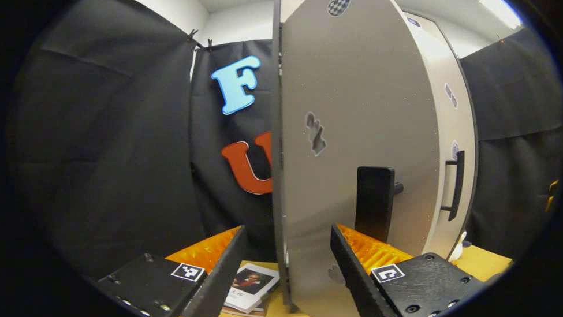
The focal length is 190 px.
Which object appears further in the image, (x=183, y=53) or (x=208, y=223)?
(x=208, y=223)

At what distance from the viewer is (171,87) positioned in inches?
26.69

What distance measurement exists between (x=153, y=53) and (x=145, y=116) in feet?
1.026

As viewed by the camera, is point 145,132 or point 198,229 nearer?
point 145,132

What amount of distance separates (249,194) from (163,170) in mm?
453

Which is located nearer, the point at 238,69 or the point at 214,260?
the point at 214,260

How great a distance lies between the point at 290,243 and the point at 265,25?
156.6 cm

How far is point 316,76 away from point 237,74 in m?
0.777

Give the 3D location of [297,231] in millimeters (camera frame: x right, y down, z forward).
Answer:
(24, 144, 300)

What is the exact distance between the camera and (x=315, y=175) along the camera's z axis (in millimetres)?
251

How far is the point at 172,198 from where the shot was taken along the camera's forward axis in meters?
0.697

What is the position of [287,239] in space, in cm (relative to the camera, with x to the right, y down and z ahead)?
(0.8, 17.9, 33.3)

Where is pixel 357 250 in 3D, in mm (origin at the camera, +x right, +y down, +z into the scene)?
(47, 69, 100)

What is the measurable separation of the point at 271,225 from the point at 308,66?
36.22 inches

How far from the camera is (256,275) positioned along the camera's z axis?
610 millimetres

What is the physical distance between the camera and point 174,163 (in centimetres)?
72.8

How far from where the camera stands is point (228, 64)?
86.4 cm

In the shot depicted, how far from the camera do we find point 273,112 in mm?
319

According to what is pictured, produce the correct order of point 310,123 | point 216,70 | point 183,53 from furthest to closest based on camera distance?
1. point 216,70
2. point 183,53
3. point 310,123

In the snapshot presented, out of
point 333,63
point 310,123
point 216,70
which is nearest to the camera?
point 333,63

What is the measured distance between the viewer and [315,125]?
24.4 centimetres

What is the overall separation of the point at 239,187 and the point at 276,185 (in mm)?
654

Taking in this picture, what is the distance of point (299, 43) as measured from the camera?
0.261m
